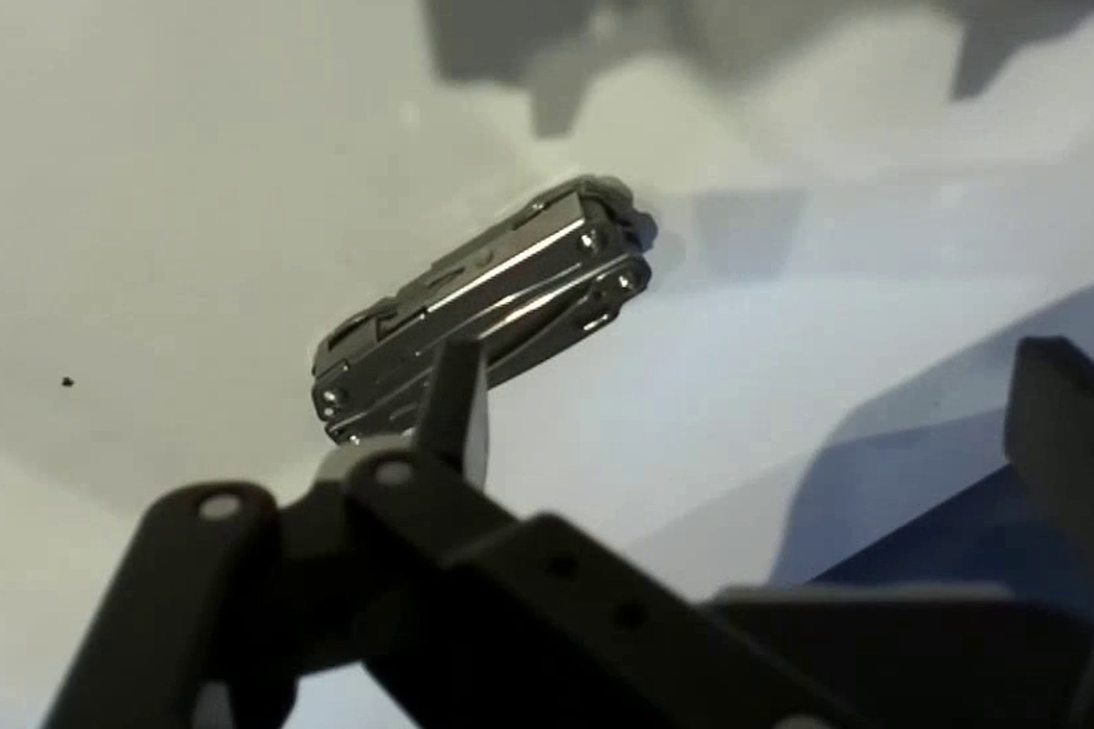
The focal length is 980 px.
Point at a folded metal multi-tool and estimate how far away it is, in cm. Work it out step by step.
Pixel: (479, 307)
Edges: (322, 422), (645, 212)
Size in the image = √((645 - 322)² + (422 - 212)²) = 385 px
Physical size ≈ 9.7 cm
Distance = focal length · physical size / size in the image = 980 · 9.7 / 385 = 24.7 cm
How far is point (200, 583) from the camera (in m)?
0.096
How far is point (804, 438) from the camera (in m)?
0.322
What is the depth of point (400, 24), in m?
0.200
